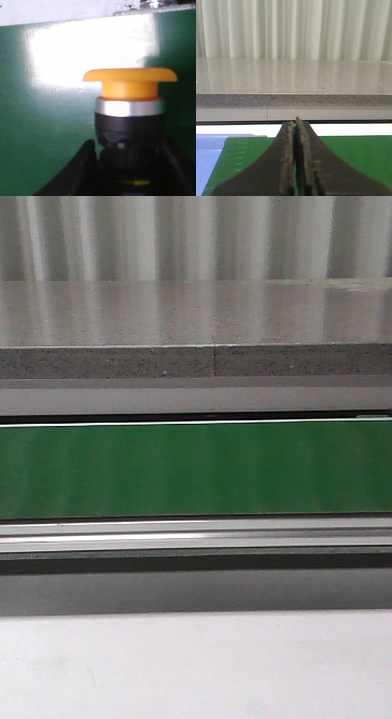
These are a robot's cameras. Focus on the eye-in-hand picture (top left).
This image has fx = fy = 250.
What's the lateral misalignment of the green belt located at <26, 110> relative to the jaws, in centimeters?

6.9 centimeters left

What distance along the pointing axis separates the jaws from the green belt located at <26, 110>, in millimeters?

52 millimeters

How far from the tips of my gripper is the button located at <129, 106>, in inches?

1.4 inches

